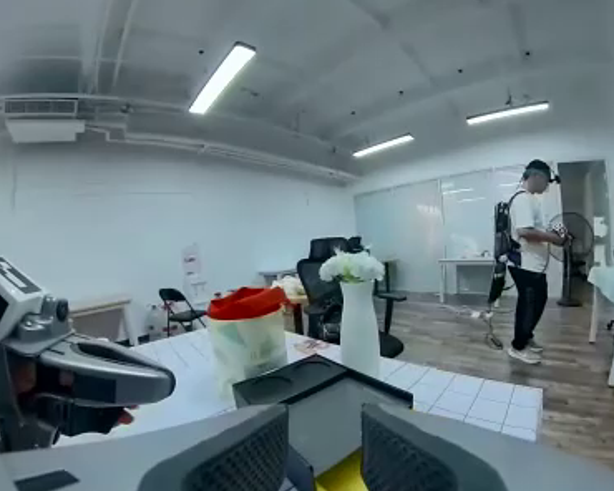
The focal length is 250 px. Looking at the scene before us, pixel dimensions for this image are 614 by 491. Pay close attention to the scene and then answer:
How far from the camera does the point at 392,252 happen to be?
5207mm

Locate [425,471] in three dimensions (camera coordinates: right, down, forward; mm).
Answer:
(35, 68, 52)

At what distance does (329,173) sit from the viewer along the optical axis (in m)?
5.30

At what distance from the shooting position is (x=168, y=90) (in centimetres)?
322.1

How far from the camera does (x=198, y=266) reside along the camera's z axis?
149.18 inches

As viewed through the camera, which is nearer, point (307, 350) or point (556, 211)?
point (307, 350)

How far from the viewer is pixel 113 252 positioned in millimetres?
3069

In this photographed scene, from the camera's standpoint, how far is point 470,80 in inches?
126.72

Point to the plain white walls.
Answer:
(82,218)

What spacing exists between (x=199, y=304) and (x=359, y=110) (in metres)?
4.40

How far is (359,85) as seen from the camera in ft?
12.30

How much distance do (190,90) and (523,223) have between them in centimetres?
438.5

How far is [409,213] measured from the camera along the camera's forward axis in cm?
497.0

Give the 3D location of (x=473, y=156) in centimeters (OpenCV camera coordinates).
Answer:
(303.4, -173.8, 402.9)

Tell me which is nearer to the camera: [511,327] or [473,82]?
[511,327]

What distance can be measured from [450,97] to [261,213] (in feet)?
12.94

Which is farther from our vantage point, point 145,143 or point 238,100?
point 238,100

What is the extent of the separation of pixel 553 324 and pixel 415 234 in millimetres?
3039
